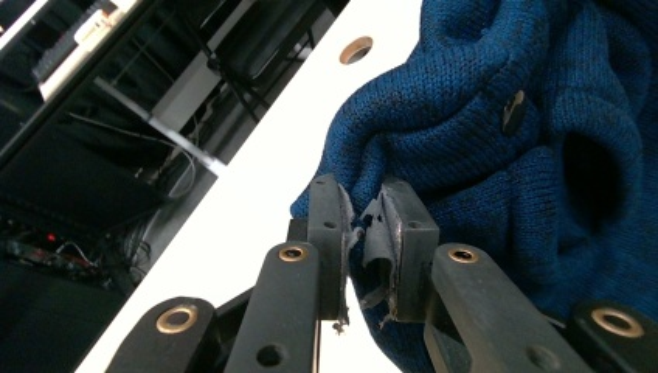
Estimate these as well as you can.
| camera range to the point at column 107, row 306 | 134.7 centimeters |
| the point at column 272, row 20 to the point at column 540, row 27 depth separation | 105.6 centimeters |
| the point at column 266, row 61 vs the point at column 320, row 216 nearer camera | the point at column 320, row 216 |
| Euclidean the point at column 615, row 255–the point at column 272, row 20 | 123.5 centimeters |
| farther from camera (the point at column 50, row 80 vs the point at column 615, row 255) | the point at column 50, row 80 |
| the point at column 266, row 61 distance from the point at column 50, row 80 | 71.8 centimeters |
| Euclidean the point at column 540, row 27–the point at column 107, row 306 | 166.0 centimeters |
